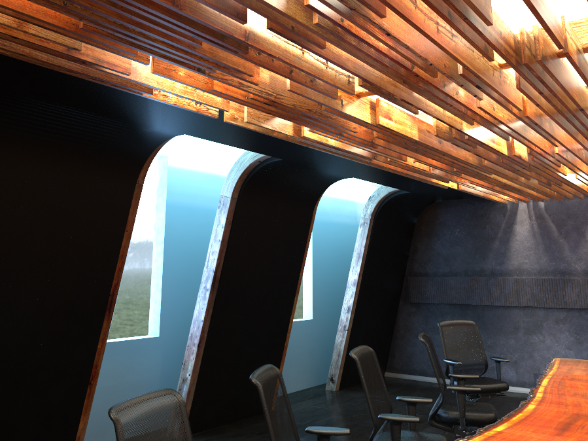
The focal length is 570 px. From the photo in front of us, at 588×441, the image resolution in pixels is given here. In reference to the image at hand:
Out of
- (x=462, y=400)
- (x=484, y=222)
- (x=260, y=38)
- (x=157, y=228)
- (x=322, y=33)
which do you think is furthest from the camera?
(x=484, y=222)

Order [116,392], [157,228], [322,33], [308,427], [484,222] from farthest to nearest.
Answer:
1. [484,222]
2. [157,228]
3. [116,392]
4. [308,427]
5. [322,33]

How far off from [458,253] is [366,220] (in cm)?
193

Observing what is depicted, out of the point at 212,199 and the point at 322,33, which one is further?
the point at 212,199

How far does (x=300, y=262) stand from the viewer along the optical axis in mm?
7929

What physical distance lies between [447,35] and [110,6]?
163 cm

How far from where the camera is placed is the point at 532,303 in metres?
9.32

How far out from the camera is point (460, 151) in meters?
5.65

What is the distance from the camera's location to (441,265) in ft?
33.6

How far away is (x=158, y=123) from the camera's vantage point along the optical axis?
4776mm

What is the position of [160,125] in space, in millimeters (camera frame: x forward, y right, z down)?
(4818, -1137, -806)

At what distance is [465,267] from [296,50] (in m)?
7.73

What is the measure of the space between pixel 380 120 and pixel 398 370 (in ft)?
23.9

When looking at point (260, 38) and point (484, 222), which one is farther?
point (484, 222)

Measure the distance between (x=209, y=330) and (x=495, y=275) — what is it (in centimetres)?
520

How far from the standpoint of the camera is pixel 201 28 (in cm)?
256

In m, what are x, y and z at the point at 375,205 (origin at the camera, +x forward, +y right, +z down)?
(9.23, 1.31, -0.24)

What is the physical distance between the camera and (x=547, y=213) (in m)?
9.26

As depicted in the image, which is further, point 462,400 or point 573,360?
point 573,360

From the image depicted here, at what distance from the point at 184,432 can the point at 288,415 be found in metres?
1.06

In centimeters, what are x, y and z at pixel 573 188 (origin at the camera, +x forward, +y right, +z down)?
(764, 371, -43)

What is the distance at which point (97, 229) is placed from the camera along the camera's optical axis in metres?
5.27

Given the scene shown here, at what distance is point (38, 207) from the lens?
477 centimetres
